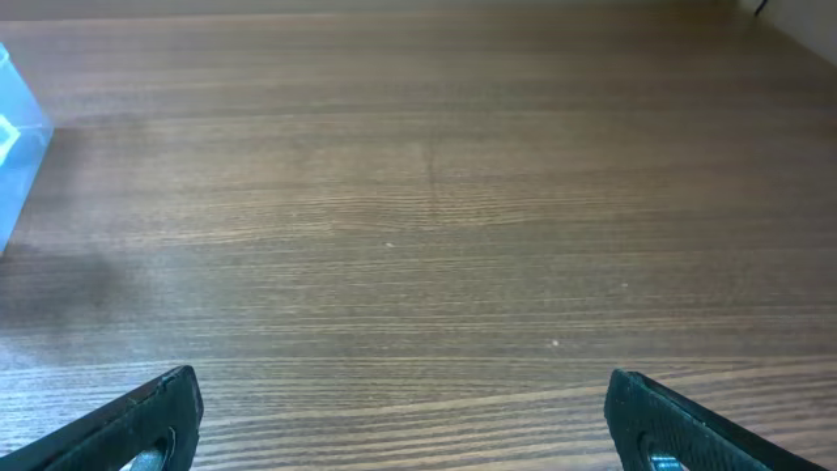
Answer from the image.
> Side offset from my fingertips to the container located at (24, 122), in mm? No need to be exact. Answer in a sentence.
The arm's lateral step to align the jaws with the container is 315 mm left.
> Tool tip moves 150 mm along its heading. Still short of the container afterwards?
yes
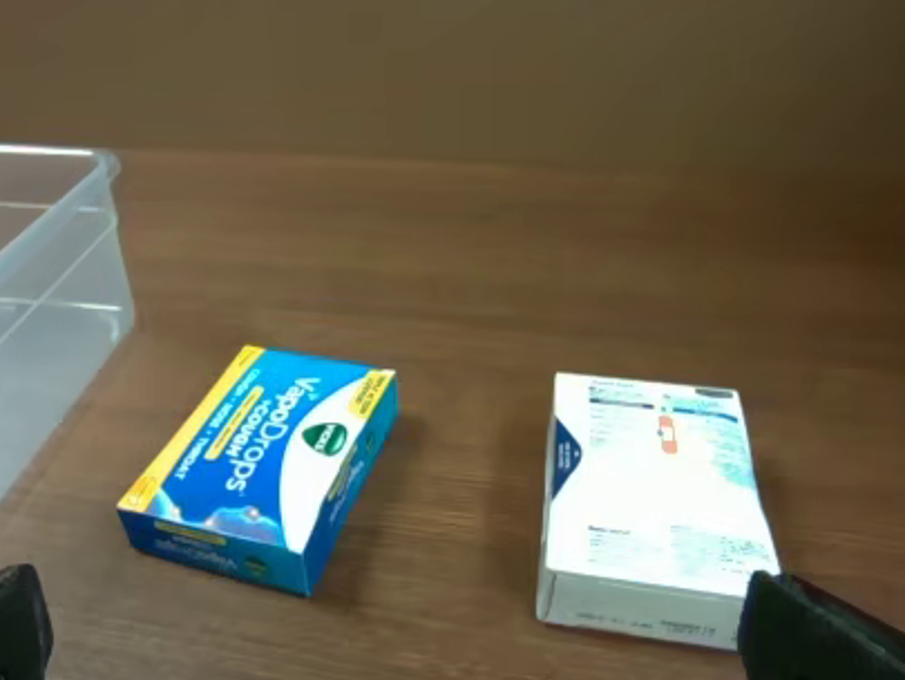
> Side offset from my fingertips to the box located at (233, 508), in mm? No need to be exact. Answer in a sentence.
The arm's lateral step to align the jaws with the box located at (233, 508) is 71 mm left.
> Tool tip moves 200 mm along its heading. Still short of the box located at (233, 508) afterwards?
no
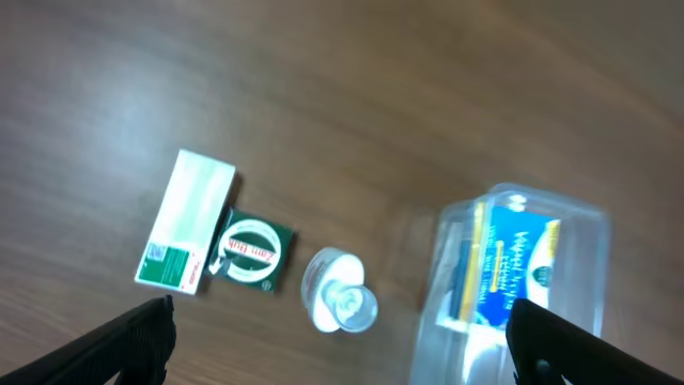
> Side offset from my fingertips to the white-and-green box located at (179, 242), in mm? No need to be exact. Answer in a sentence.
The arm's lateral step to align the jaws with the white-and-green box located at (179, 242) is 143 mm left.
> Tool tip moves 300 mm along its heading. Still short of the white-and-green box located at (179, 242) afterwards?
no
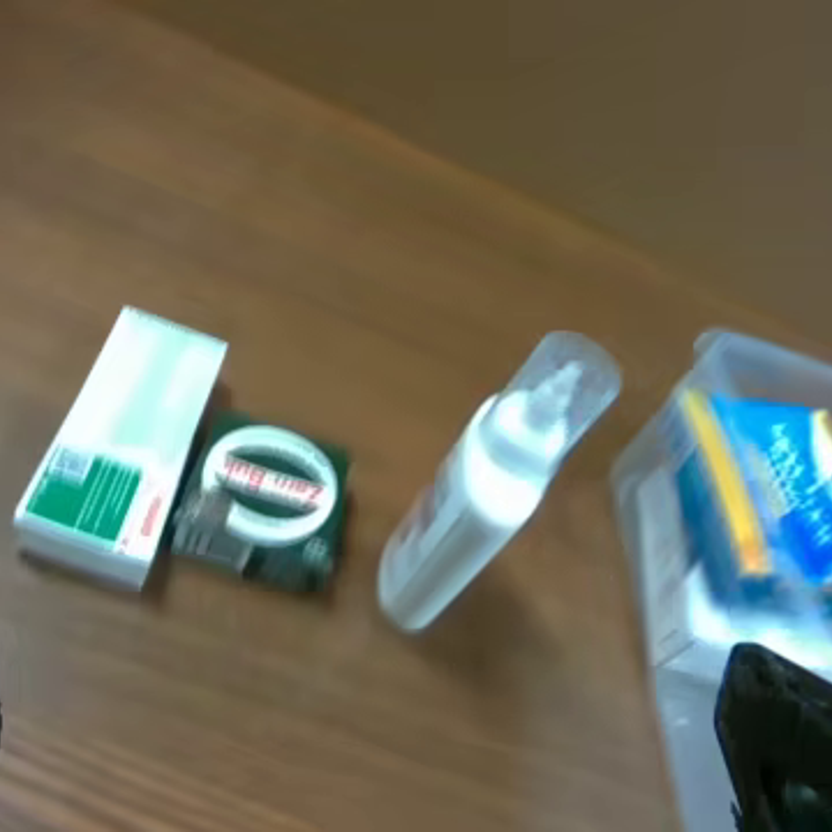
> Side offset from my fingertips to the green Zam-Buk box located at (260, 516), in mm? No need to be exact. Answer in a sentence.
The arm's lateral step to align the jaws with the green Zam-Buk box located at (260, 516) is 40 mm left.
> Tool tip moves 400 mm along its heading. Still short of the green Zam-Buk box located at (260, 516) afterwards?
no
